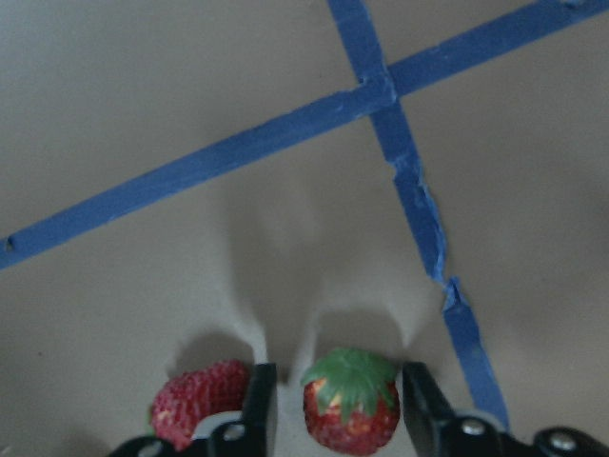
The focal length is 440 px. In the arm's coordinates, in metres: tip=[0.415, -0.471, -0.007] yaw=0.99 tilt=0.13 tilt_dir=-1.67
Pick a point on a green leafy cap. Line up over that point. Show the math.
Green leafy cap: at (358, 375)
Spot straight below the gripper: (339, 389)
Gap right in the picture: about 0.007 m
Gap up in the picture: about 0.015 m
Picture right, in the arm's axes = (cos(yaw), sin(yaw)) = (cos(0.99), sin(0.99)) = (0.549, 0.836)
Picture up, in the arm's axes = (-sin(yaw), cos(yaw)) = (-0.836, 0.549)
Move = gap right * picture right + gap up * picture up = 0.007 * (0.549, 0.836) + 0.015 * (-0.836, 0.549) = (-0.009, 0.014) m
Target = tip + move = (0.415, -0.471) + (-0.009, 0.014) = (0.406, -0.457) m
Distance to move = sqrt((-0.009)^2 + 0.014^2) = 0.017 m
Lined up already (within 0.02 m)? 0.017 < 0.02, so yes
